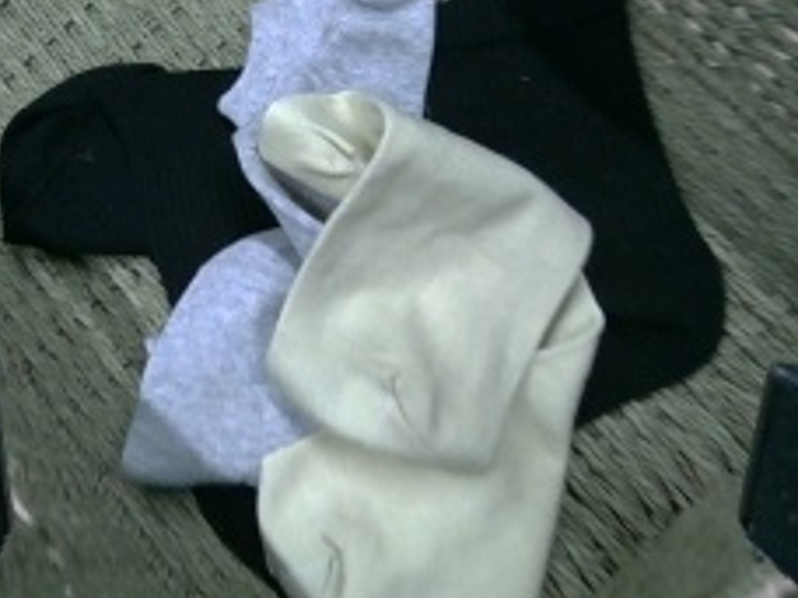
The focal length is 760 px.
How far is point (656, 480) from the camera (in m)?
0.239
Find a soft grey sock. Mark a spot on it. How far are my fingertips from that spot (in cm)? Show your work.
Where the fingertips would meet: at (366, 383), depth ≈ 11.2 cm
Soft grey sock: at (211, 417), depth ≈ 23.8 cm
Ahead = object depth - fingertip depth = 23.8 - 11.2 = 12.6 cm
Right of the fingertips ≈ -3.8 cm
Down from the fingertips ≈ 1.8 cm
Straight-line distance = √(ahead² + right² + down²) = √(12.6² + (-3.8)² + 1.8²) = 13.3 cm
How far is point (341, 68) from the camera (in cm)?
26.1
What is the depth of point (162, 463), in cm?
24.1
